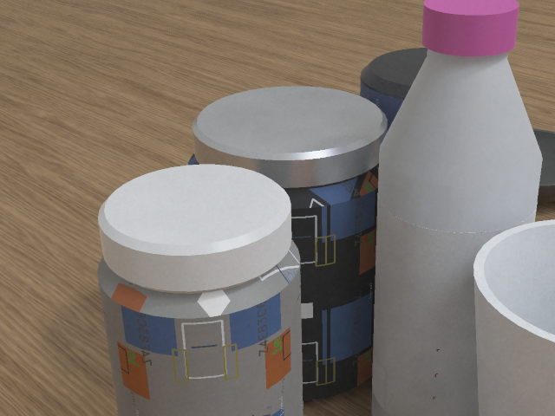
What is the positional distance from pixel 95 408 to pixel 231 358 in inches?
5.83

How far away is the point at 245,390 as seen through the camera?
23.8 cm

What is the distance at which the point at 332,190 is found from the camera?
0.311 m

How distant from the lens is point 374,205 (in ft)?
1.057

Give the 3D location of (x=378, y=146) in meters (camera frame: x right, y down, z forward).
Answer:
(0.039, -0.024, 0.320)

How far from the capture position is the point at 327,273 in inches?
12.67

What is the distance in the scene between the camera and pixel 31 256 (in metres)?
0.474

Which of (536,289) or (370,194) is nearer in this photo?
(536,289)

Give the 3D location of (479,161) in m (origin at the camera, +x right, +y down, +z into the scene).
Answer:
(0.064, -0.015, 0.267)

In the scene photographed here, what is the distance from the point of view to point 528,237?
0.272m

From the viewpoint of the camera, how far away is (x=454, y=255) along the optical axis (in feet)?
0.918

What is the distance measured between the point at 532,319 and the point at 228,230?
0.120m

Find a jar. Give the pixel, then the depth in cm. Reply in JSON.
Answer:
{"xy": [202, 295], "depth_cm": 22.5}

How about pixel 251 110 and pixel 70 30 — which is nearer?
pixel 251 110

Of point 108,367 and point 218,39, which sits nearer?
point 108,367

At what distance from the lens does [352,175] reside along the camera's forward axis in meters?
0.313

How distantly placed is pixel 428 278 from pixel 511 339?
61 mm

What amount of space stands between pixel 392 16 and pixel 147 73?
0.305m
